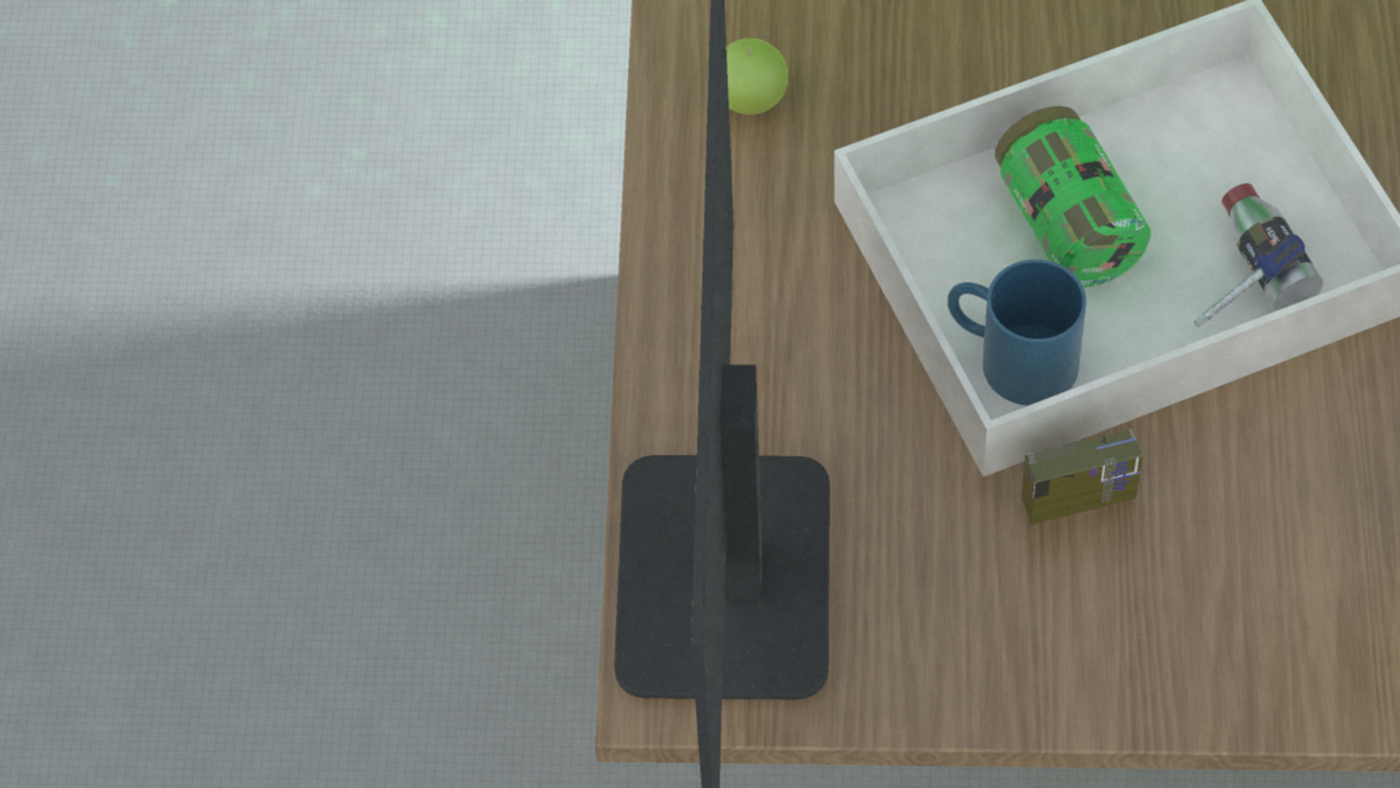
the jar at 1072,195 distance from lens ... 2.90 m
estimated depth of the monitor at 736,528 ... 2.70 m
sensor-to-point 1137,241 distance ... 2.91 m
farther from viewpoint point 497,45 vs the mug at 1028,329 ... point 497,45
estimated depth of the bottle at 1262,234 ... 2.92 m
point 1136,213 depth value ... 2.90 m
